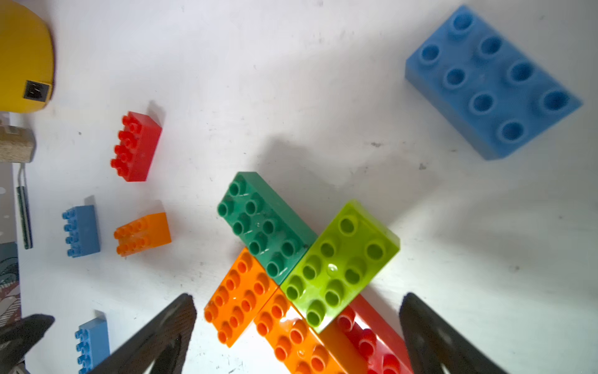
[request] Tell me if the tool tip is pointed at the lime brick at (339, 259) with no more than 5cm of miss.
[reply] yes
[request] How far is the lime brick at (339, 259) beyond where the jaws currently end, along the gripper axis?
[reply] It's 1.8cm.
